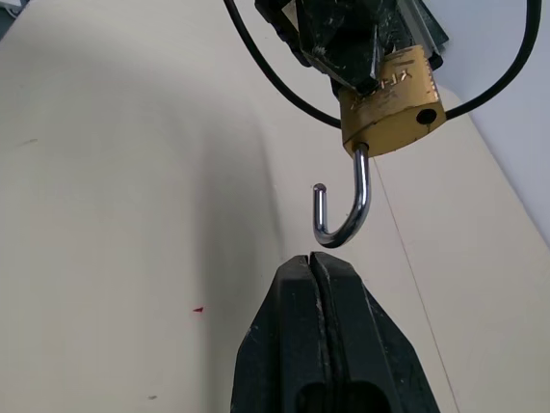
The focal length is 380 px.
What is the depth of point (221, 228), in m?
0.282
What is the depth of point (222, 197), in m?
0.302
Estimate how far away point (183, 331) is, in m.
0.222
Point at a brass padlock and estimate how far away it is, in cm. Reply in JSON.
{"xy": [386, 120], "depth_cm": 11.3}
